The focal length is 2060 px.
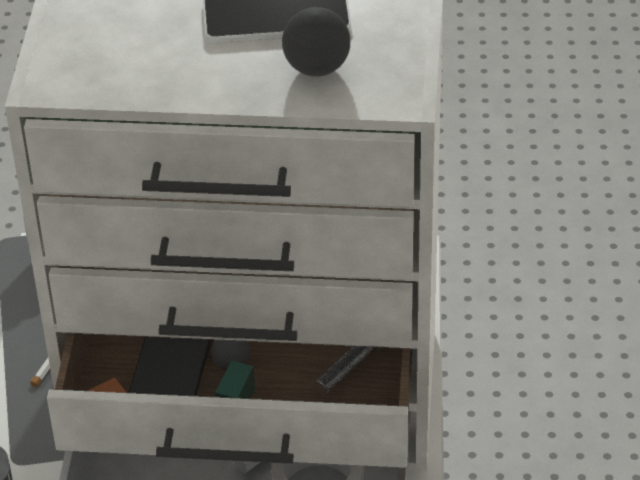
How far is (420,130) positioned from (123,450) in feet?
1.666

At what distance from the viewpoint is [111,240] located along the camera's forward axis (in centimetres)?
208.6

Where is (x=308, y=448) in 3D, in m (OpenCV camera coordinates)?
(-0.012, 0.220, 2.171)

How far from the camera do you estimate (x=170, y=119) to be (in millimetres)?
1978

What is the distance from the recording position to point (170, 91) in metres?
1.994

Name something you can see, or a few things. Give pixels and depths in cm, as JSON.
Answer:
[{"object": "block", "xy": [237, 382], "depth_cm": 221.7}]

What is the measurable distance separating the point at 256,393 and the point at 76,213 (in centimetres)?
32.6

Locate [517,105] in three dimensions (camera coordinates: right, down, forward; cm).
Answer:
(37.6, -25.6, 391.5)

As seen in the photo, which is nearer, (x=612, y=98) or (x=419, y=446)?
(x=419, y=446)

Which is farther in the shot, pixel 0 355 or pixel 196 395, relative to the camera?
pixel 0 355

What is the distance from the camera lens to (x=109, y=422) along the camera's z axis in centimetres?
216.7

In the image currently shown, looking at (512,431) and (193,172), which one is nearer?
(193,172)

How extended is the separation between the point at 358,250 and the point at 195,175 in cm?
18.5

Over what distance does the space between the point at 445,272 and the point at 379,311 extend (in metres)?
1.488

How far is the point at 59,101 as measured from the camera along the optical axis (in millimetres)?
1987

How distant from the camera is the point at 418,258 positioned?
2114 millimetres

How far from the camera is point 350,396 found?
2.251m

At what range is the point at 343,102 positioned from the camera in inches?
77.82
